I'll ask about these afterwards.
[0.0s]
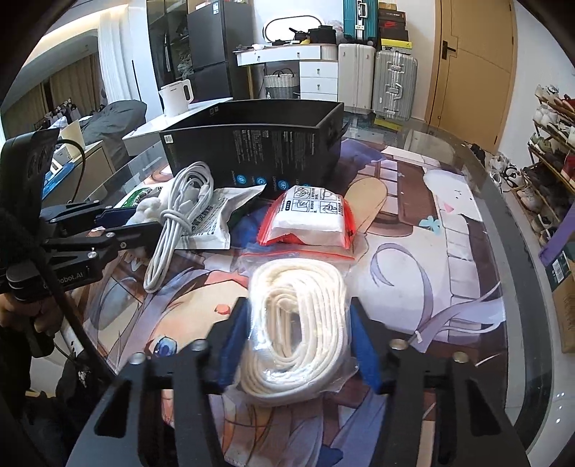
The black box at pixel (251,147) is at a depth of 16.5 centimetres.
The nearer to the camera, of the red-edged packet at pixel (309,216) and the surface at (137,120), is the red-edged packet at pixel (309,216).
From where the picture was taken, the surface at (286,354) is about 10.0 centimetres away.
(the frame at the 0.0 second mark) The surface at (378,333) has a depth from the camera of 8.3 centimetres.
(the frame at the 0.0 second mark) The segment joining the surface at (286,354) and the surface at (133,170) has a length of 42.1 centimetres.
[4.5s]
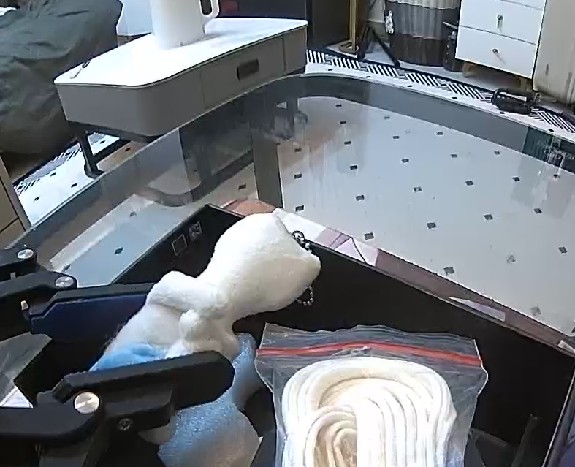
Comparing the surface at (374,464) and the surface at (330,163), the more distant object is the surface at (330,163).
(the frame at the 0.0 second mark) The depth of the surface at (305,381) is 8.7 centimetres.
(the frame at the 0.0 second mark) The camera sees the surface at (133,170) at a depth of 31.0 centimetres.
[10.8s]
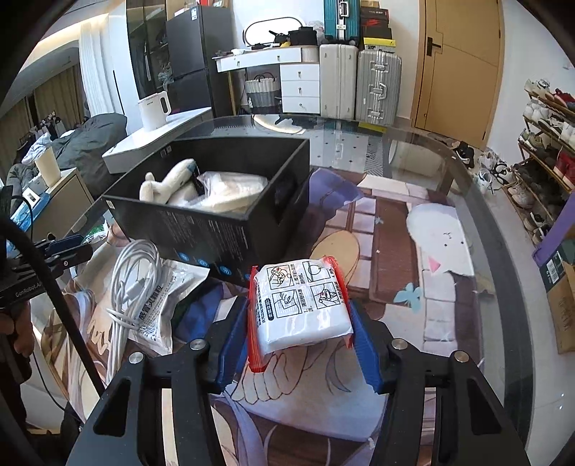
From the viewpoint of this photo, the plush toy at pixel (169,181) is 20.4 centimetres away.
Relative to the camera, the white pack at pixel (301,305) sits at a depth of 10.7 centimetres.
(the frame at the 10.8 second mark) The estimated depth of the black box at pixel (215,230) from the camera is 12.4 centimetres.
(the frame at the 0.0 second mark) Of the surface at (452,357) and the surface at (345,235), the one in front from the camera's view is the surface at (452,357).
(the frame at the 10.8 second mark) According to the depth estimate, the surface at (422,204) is 23.9 centimetres from the camera.
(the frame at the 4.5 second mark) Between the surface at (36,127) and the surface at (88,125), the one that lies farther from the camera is the surface at (36,127).
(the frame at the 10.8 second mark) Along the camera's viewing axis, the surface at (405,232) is 20.6 centimetres out.
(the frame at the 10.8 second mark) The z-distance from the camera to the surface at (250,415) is 10.5 centimetres.
